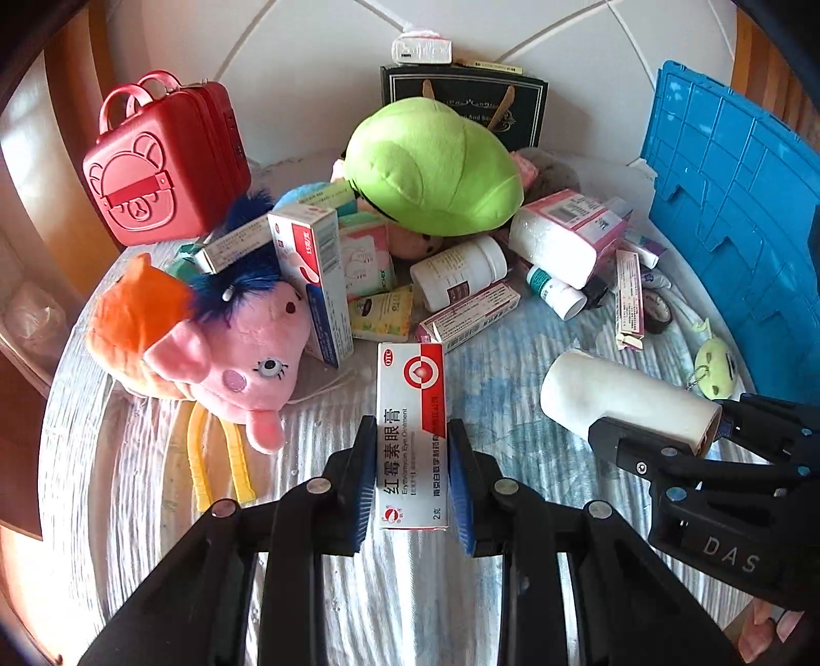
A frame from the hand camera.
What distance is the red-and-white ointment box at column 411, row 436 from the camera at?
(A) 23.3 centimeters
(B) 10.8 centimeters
B

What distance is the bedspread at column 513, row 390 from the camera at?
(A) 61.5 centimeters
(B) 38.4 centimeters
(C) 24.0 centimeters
C

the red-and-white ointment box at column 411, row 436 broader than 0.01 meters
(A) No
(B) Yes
B

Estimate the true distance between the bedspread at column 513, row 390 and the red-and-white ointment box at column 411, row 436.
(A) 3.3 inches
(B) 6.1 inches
B

